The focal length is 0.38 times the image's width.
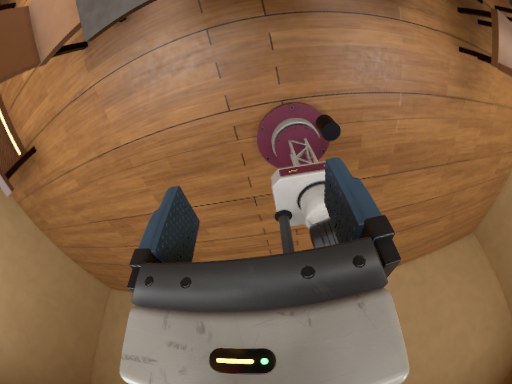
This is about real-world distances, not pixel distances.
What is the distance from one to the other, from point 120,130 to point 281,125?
1299 mm

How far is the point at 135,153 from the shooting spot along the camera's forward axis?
146.4 cm

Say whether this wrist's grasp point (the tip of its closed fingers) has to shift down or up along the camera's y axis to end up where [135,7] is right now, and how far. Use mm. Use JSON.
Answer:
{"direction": "up", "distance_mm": 543}

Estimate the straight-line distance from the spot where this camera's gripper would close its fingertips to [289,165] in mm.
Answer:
1319

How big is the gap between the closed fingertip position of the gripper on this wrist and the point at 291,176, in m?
0.702

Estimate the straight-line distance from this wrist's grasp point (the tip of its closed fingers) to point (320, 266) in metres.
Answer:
0.079

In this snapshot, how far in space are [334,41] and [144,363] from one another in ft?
4.840

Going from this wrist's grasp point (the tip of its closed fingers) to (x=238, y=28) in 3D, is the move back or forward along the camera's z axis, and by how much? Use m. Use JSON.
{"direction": "forward", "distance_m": 0.773}

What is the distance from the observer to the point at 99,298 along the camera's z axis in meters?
3.654

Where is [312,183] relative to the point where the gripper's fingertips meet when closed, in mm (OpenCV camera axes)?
(247, -38, 702)

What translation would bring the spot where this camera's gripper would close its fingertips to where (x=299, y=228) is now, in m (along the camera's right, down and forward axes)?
(0.495, 0.414, 2.040)

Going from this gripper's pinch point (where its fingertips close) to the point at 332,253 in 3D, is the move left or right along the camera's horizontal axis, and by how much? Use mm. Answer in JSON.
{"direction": "right", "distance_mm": 27}

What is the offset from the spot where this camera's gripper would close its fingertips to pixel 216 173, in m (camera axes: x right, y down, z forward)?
(-0.335, -0.158, 1.510)

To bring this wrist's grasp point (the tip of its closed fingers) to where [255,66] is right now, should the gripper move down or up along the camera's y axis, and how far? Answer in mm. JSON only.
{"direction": "up", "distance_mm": 803}

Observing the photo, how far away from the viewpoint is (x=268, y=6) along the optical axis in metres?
0.805

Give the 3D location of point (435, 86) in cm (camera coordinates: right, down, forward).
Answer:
(156.8, -92.1, 102.0)

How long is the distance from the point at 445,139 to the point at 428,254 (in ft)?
11.265

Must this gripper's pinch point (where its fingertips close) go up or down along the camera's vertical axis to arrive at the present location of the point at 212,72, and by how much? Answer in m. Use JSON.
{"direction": "up", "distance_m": 0.778}

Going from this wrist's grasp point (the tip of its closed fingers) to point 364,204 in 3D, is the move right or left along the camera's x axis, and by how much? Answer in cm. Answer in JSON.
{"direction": "right", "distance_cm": 5.0}

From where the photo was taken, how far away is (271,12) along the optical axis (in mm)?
834
